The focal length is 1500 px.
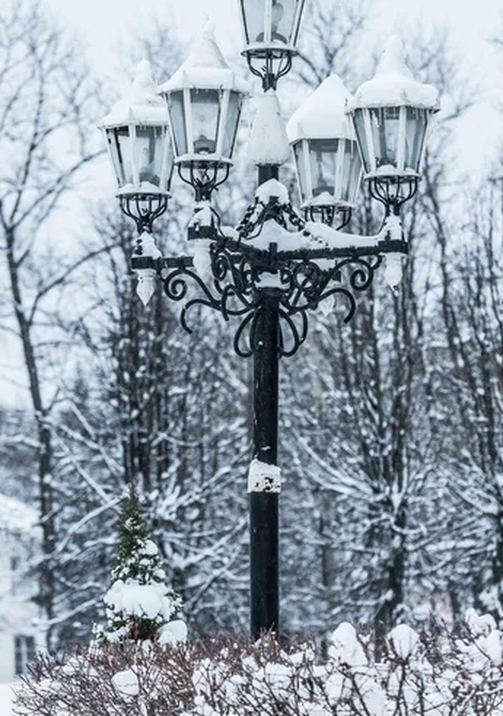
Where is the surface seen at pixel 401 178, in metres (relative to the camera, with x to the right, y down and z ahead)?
(0.80, -0.95, 7.90)

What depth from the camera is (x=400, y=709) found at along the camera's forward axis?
5.72 m

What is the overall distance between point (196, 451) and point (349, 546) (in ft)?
10.4

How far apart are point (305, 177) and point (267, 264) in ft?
3.59

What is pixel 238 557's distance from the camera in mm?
22638

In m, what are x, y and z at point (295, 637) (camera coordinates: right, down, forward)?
(0.21, 1.36, 7.26)

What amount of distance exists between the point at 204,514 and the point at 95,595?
208 cm

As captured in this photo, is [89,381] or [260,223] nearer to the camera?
[260,223]

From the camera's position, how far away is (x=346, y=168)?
893 cm

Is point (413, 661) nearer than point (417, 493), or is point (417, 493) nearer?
point (413, 661)

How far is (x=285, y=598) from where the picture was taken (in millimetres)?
27603

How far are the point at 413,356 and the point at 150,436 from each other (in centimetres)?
404

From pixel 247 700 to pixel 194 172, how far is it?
9.90 ft

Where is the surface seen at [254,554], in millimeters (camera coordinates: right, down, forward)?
(15, 1016, 7737)

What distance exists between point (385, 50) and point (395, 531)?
42.5 feet

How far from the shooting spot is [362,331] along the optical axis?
21.9 meters

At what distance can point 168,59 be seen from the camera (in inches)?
1023

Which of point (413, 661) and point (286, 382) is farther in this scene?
point (286, 382)

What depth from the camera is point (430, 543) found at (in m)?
20.9

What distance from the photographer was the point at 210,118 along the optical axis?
25.9ft

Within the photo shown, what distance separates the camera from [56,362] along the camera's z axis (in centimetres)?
2512

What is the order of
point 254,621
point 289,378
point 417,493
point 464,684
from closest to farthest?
1. point 464,684
2. point 254,621
3. point 417,493
4. point 289,378

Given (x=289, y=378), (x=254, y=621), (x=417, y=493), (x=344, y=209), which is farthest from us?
(x=289, y=378)
